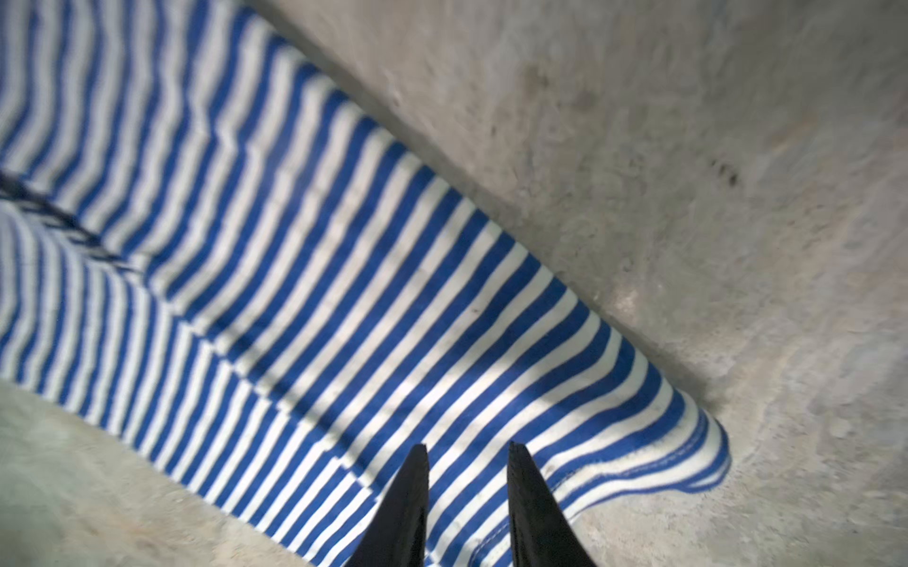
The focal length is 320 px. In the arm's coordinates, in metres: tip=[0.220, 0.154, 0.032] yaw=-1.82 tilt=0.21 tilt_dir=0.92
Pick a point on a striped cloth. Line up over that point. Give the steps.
Striped cloth: pixel (266, 302)
Going straight down, the gripper lands at: (473, 405)
Offset right in the picture ≈ -0.074 m
Offset up in the picture ≈ 0.034 m
Picture right, in the arm's axes = (cos(yaw), sin(yaw)) = (cos(-1.82), sin(-1.82)) = (-0.247, -0.969)
Picture up, in the arm's axes = (-sin(yaw), cos(yaw)) = (0.969, -0.247)
Move = offset right × picture right + offset up × picture up = -0.074 × (-0.247, -0.969) + 0.034 × (0.969, -0.247) = (0.051, 0.063) m
Target = tip + move = (0.220, 0.154) + (0.051, 0.063) = (0.271, 0.217) m
Distance to move = √(0.051² + 0.063²) = 0.081 m
Lined up before moving (within 0.02 m)? 0.081 ≥ 0.02, so no
